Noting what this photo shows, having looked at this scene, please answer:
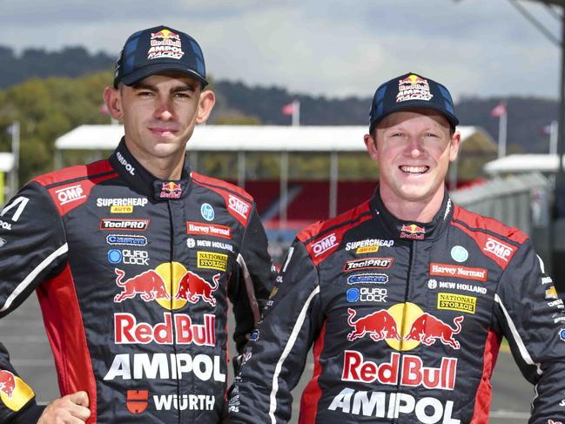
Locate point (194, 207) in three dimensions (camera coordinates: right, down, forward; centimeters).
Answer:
(-33, -2, 406)

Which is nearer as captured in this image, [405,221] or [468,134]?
[405,221]

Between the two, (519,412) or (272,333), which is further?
(519,412)

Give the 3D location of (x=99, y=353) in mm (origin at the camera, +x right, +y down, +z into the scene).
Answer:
(-640, 493, 3787)

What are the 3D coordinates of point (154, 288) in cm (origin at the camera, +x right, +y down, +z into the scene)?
(-46, 28, 389)

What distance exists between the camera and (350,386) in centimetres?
362

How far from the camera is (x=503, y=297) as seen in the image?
12.0 feet

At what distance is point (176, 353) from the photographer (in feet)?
12.6

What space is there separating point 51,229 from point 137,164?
0.43m

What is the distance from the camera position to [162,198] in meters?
3.99

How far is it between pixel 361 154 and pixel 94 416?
5422 cm

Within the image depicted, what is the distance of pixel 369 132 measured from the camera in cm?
388

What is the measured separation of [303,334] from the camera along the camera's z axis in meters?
3.70

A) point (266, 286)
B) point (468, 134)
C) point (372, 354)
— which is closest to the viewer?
point (372, 354)

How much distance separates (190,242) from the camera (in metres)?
3.99

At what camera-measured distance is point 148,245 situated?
394cm

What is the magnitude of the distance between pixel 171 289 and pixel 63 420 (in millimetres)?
602

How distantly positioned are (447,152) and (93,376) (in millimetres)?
1458

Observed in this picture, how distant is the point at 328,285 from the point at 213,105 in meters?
0.95

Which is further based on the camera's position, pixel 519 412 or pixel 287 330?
pixel 519 412

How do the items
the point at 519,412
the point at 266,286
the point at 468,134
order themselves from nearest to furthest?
1. the point at 266,286
2. the point at 519,412
3. the point at 468,134

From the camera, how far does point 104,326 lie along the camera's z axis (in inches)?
150

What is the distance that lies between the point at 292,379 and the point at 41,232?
1.01m
